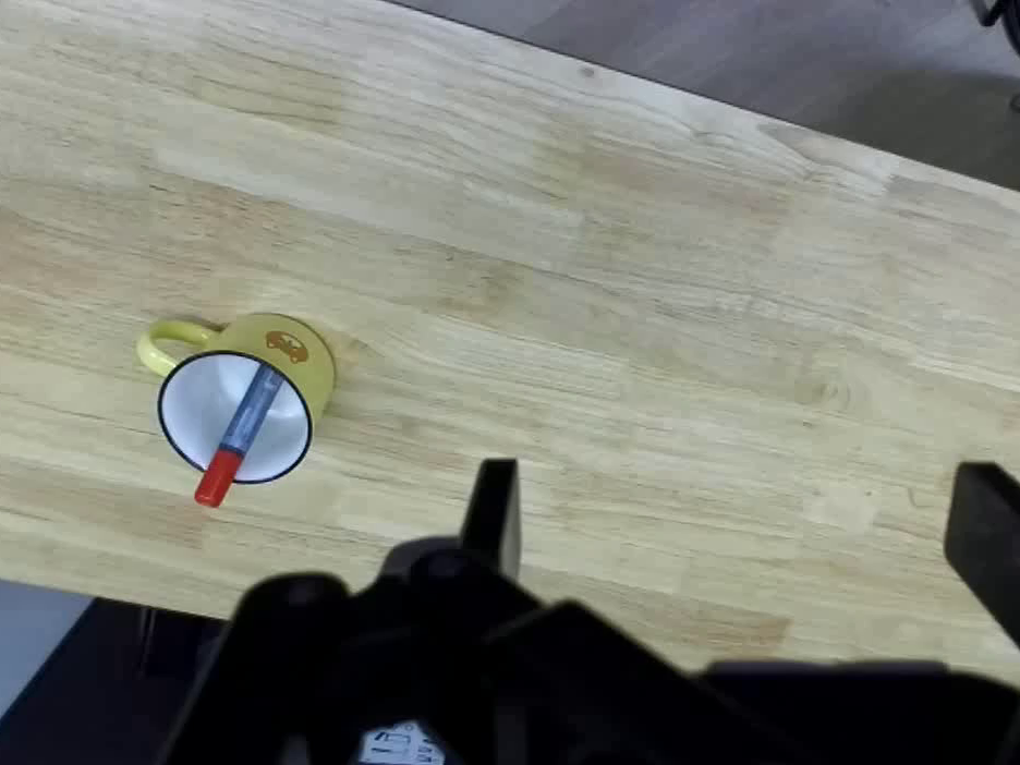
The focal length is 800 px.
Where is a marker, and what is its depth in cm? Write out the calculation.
Position in the image: (239, 437)
Edge pixels: (204, 505), (273, 369)
Size in pixels = sqrt((273 - 204)^2 + (505 - 369)^2) = 153 px
Real size ≈ 9.7 cm
Distance from the camera = focal length * real size / size in pixels = 800 * 9.7 / 153 = 50.7 cm
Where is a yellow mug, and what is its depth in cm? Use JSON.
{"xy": [263, 339], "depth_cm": 52.6}
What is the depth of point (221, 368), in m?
0.505
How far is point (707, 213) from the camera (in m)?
0.551
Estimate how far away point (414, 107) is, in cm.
51.5
